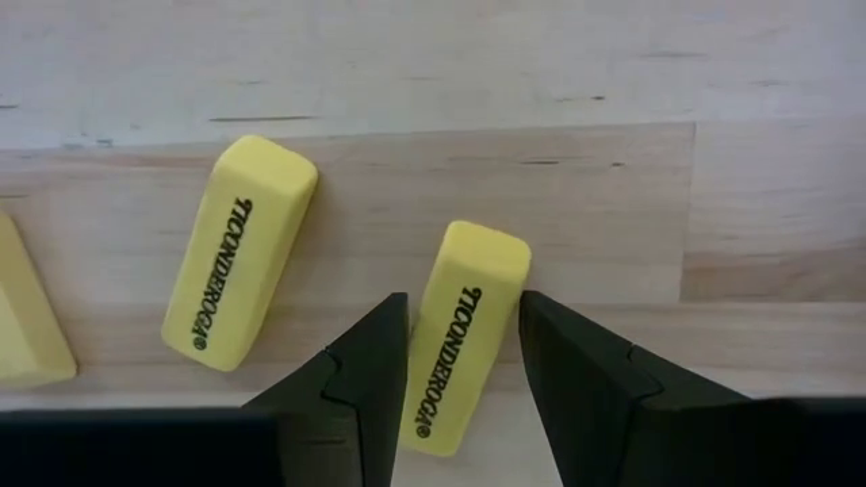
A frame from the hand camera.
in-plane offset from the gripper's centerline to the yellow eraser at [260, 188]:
2.0 inches to the left, 1.2 inches up
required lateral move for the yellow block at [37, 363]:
left
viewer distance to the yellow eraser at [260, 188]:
4.0 inches
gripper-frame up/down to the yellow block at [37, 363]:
0.7 inches down
